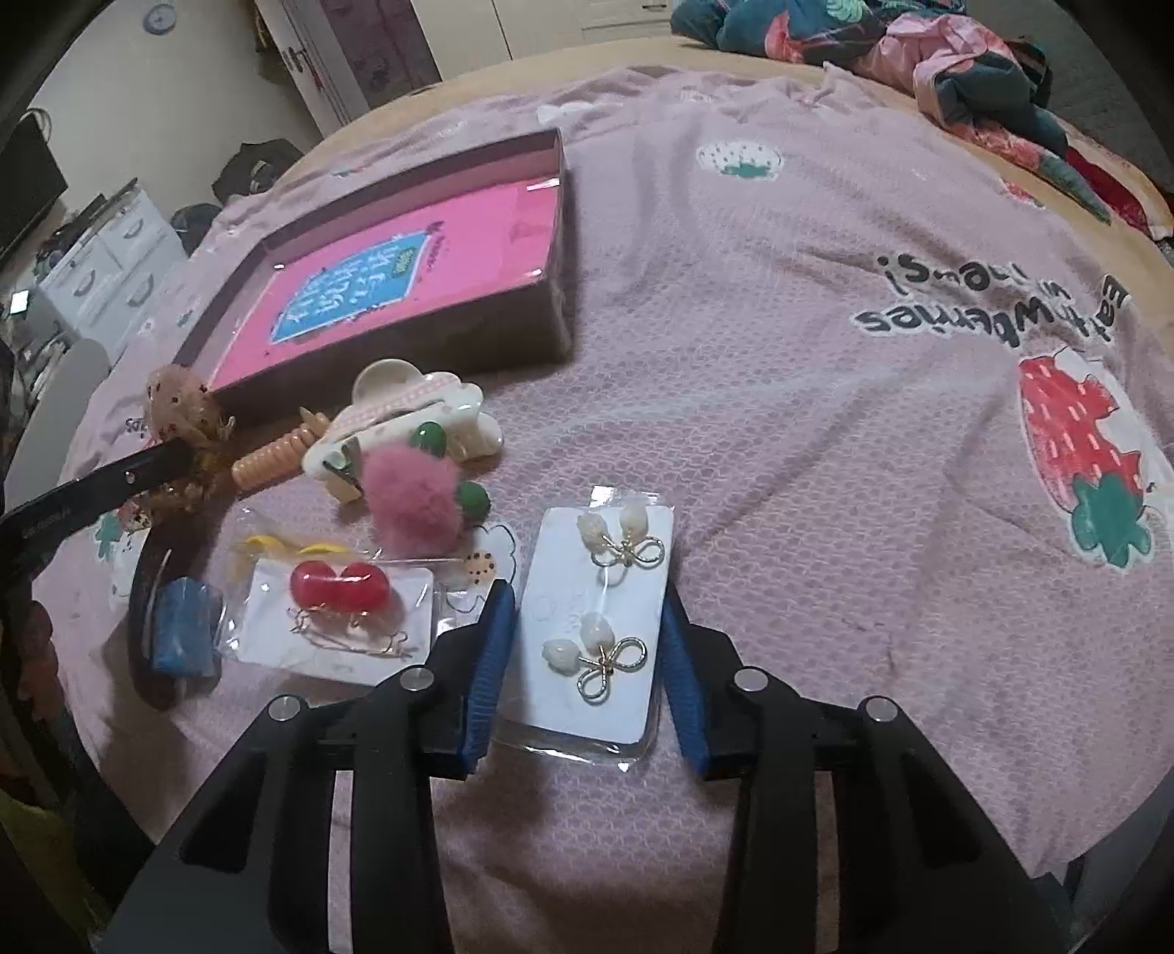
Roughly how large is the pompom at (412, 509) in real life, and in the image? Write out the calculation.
Physical span ≈ 3.5 cm
Endpoints: (407, 447), (417, 557)
Span in pixels = √((417 − 407)² + (557 − 447)²) = 110 px
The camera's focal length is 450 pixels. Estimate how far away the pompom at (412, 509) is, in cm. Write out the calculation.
Distance from the camera = focal length × physical span / span in pixels = 450 × 3.5 / 110 = 14.3 cm
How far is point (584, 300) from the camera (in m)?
0.20
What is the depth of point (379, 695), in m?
0.07
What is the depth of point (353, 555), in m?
0.15
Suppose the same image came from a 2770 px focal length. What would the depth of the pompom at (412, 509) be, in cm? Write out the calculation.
Distance from the camera = focal length × physical span / span in pixels = 2770 × 3.5 / 110 = 88.1 cm
